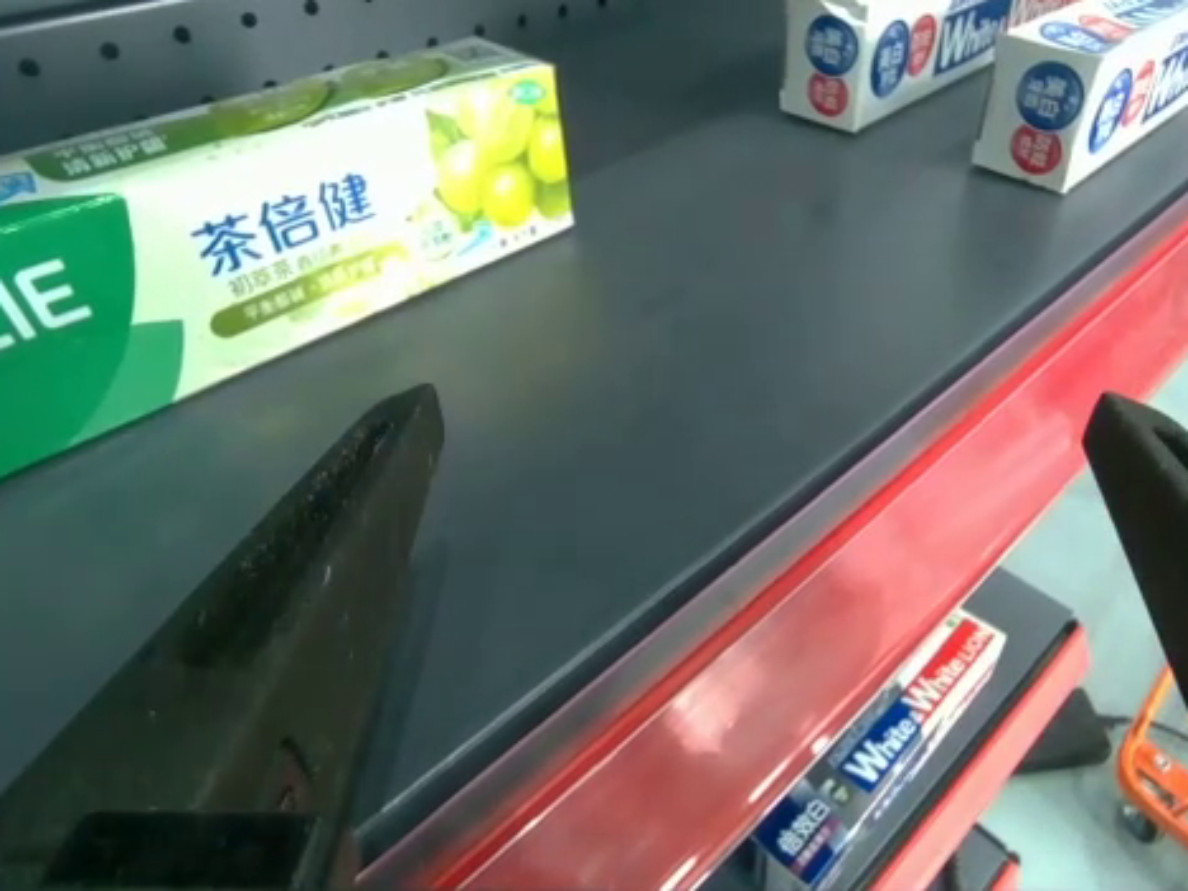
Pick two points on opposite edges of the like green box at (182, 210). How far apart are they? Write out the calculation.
Actual size ≈ 6.2 cm
Edge pixels: (143, 120), (252, 366)
Size in pixels = √((252 − 143)² + (366 − 120)²) = 269 px
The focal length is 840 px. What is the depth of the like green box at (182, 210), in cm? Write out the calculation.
Depth = focal length × actual size ÷ size in pixels = 840 × 6.2 ÷ 269 = 19.4 cm
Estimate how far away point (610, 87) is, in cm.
36.0
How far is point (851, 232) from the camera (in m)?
0.269
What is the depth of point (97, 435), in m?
0.195
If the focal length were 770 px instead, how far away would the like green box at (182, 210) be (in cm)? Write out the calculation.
Depth = focal length × actual size ÷ size in pixels = 770 × 6.2 ÷ 269 = 17.7 cm
